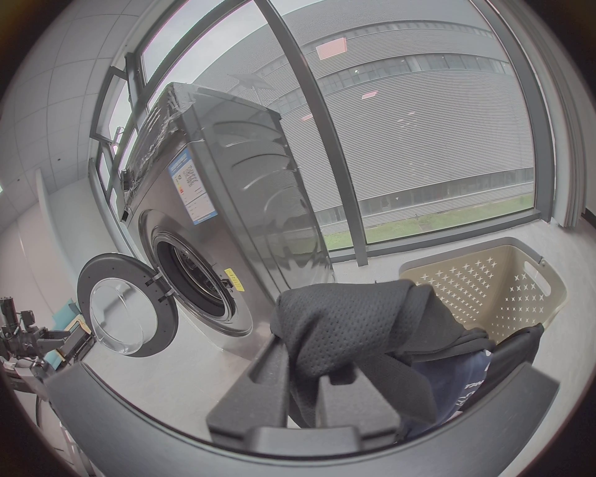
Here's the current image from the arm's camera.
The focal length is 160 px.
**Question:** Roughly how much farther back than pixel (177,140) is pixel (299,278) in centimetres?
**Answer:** About 20.6 cm.

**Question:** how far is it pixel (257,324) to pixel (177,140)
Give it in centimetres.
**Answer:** About 40.3 cm.

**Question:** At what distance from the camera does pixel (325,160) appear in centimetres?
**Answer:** About 82.2 cm.

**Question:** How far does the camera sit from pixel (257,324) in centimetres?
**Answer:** About 35.4 cm.

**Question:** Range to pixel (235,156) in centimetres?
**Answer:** About 25.8 cm.

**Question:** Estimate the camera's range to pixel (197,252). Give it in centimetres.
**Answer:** About 30.7 cm.

